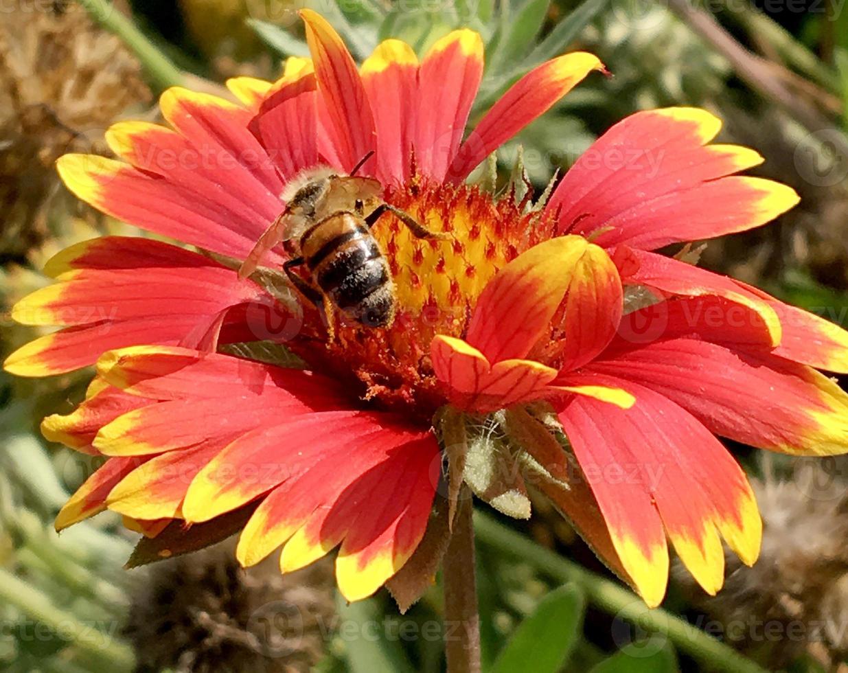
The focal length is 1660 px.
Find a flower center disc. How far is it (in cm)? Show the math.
Location: (428, 290)
Edges: (361, 395), (488, 194)
Size in pixels = √((488 - 361)² + (395 - 194)²) = 238 px
True size ≈ 1.7 cm
Depth = focal length · true size / size in pixels = 1660 · 1.7 / 238 = 11.9 cm
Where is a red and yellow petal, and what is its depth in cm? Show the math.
Location: (213, 378)
Edges: (97, 364), (347, 398)
Size in pixels = √((347 - 97)² + (398 - 364)²) = 252 px
True size ≈ 1.7 cm
Depth = focal length · true size / size in pixels = 1660 · 1.7 / 252 = 11.2 cm
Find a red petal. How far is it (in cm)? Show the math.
Location: (665, 184)
Edges: (556, 189), (789, 187)
Size in pixels = √((789 - 556)² + (189 - 187)²) = 233 px
True size ≈ 1.8 cm
Depth = focal length · true size / size in pixels = 1660 · 1.8 / 233 = 12.8 cm
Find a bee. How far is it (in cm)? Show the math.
Location: (336, 244)
Edges: (300, 174), (378, 325)
Size in pixels = √((378 - 300)² + (325 - 174)²) = 170 px
True size ≈ 1.2 cm
Depth = focal length · true size / size in pixels = 1660 · 1.2 / 170 = 11.7 cm
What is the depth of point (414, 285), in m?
0.12
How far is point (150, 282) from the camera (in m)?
0.12
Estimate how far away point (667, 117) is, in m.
0.13
